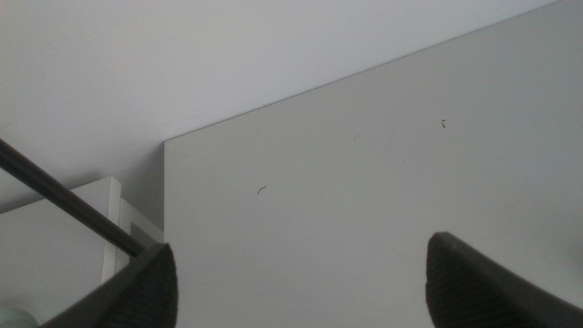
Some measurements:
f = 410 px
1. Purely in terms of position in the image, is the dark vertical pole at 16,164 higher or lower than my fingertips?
higher
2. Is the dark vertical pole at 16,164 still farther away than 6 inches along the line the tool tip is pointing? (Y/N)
Y
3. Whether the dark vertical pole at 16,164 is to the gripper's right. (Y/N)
N
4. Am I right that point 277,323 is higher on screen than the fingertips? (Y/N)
N
